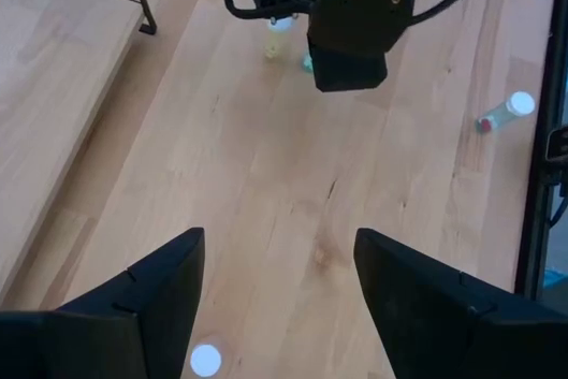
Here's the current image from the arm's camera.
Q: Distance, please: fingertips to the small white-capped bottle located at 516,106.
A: approx. 408 millimeters
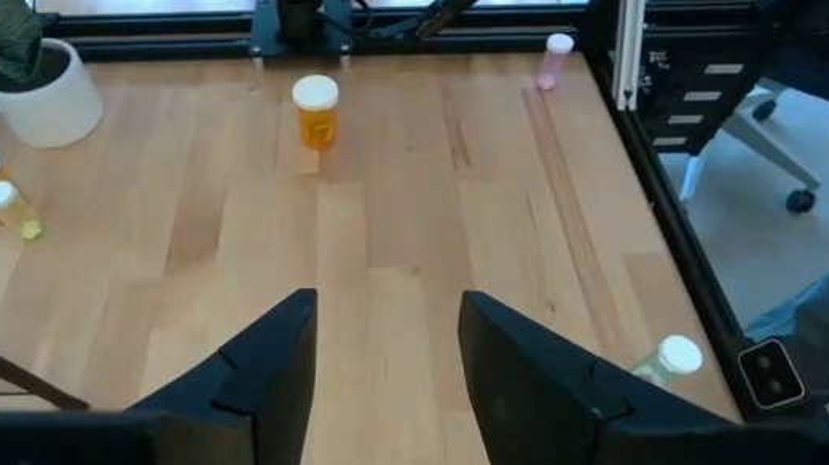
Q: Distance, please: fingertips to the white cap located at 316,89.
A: approx. 431 millimeters
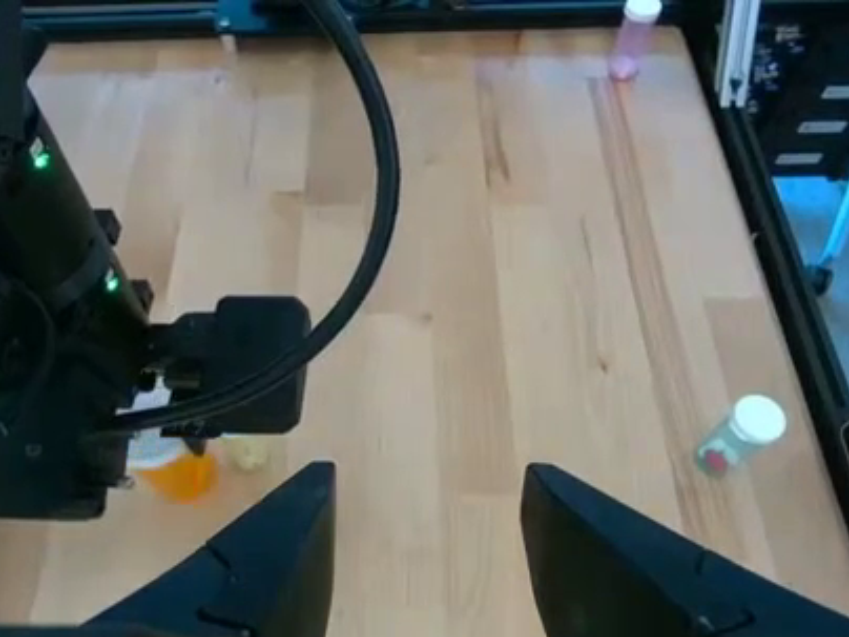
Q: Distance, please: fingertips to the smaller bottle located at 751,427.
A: approx. 315 millimeters
